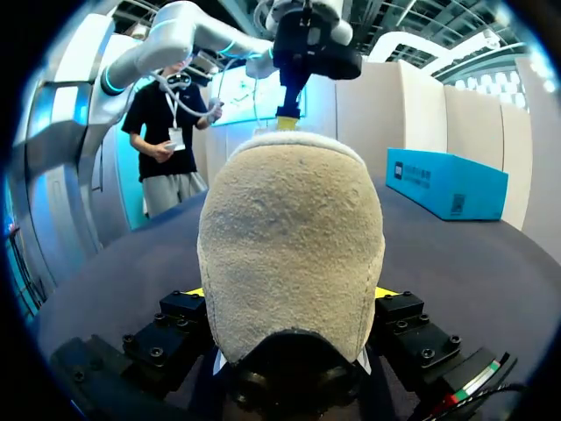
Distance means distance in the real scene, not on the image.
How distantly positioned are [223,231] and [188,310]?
0.047m

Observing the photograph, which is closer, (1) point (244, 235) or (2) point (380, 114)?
(1) point (244, 235)

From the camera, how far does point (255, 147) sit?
58 millimetres

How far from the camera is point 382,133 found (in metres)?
1.492

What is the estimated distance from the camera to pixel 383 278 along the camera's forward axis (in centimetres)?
16.5

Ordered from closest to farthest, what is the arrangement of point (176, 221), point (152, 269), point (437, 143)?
point (152, 269)
point (176, 221)
point (437, 143)

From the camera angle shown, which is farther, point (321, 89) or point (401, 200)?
point (321, 89)

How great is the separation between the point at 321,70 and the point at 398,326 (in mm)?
259

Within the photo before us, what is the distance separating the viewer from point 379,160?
161.5cm

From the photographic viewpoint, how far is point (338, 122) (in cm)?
168.4

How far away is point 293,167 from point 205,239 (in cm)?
3.9

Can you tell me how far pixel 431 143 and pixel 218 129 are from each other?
7.769 feet

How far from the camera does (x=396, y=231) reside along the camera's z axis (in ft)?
0.859

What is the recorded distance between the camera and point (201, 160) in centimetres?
204.8

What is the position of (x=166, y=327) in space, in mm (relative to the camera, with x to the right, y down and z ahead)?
(-54, 48, 54)

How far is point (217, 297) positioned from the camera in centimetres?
5.6

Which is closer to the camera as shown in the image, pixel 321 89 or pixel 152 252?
pixel 152 252

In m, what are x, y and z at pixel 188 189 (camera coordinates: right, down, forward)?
(-0.574, -0.149, 0.899)

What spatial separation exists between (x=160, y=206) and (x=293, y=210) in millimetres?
983

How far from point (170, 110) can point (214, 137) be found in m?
1.452

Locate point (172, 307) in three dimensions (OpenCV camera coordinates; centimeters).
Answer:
(-5.7, 4.4, 6.6)

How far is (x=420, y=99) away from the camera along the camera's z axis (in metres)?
1.188

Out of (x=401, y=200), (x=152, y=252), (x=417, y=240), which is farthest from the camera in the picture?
(x=401, y=200)
